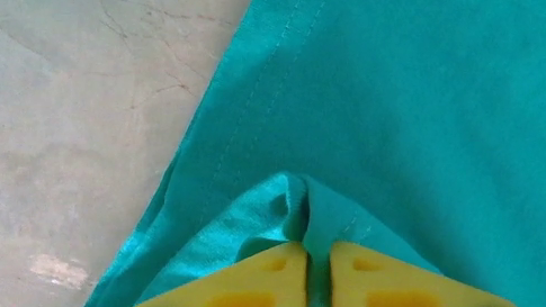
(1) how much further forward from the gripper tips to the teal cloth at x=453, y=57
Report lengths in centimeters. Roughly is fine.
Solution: About 5 cm
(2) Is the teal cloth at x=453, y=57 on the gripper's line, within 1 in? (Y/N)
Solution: N
